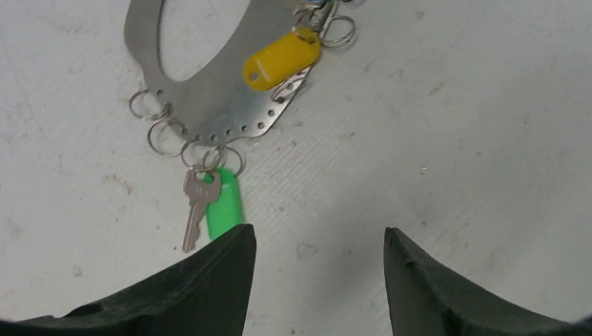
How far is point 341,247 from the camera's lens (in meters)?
0.241

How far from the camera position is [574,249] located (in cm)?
22.1

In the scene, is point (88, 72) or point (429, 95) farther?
point (88, 72)

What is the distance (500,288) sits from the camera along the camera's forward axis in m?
0.226

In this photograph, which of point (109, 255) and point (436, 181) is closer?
point (436, 181)

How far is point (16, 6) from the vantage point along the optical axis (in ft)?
0.915

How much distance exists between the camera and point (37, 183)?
0.271m

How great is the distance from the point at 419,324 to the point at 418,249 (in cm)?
3.4

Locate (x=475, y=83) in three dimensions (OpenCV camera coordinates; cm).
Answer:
(10.5, -4.9, 23.4)

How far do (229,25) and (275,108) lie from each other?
0.059 meters

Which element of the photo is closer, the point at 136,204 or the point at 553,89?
the point at 553,89

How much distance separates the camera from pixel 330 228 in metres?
0.242

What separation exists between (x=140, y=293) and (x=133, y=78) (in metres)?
0.207

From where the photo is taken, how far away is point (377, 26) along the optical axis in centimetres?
24.4

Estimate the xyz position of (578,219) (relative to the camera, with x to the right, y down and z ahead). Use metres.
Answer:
(0.162, 0.029, 0.221)

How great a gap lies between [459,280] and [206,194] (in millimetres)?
185

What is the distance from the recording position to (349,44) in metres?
0.246

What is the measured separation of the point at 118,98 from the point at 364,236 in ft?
0.566

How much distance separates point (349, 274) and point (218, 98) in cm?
13.0

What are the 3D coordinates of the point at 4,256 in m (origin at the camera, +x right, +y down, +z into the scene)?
(-0.183, 0.056, 0.272)

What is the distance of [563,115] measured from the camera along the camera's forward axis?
226mm
